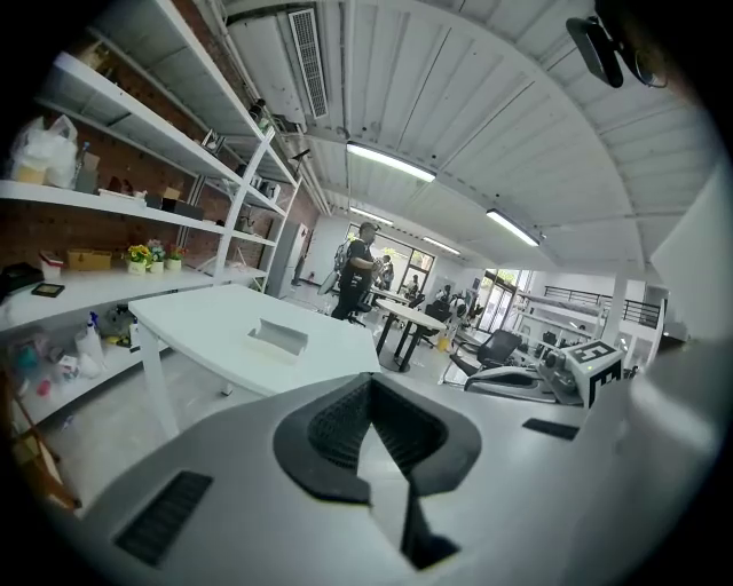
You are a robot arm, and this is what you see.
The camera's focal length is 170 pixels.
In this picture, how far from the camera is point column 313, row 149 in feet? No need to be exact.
8 feet
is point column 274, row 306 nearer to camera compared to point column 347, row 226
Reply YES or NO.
YES
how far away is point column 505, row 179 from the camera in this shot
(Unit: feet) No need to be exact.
5 feet
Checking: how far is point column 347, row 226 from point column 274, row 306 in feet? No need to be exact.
15 feet
